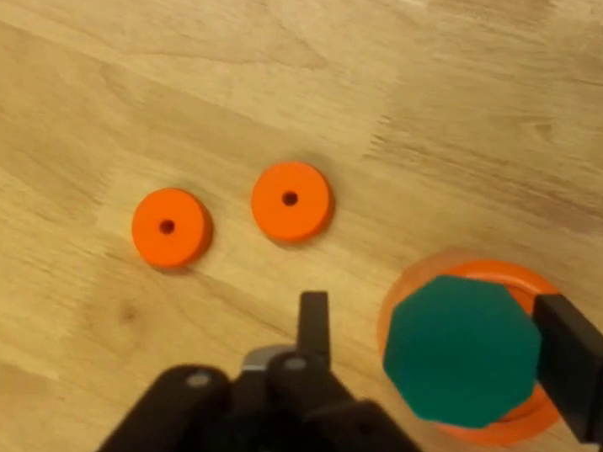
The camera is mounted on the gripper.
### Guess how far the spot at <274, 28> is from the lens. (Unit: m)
Estimated at 0.300m.

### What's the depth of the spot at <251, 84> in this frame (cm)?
29.9cm from the camera.

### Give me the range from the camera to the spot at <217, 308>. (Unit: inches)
I'd say 11.4in.

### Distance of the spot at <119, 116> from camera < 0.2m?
No.

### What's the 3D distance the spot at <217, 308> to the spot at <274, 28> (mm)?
Estimated: 136mm.

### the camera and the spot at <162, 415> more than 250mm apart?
No.

